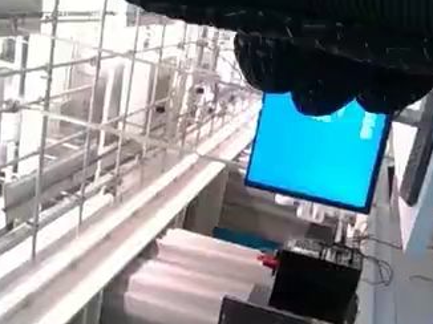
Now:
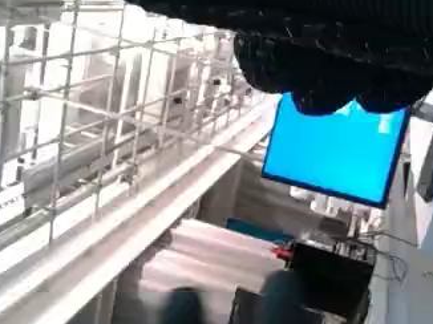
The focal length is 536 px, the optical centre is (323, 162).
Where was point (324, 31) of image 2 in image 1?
on the gripper
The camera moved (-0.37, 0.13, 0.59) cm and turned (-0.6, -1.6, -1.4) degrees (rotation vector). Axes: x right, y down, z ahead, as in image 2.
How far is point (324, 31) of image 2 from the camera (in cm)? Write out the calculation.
Same point in image 1: it moves with the camera, so can't triangulate
Depth by eye ~ 7.2 cm
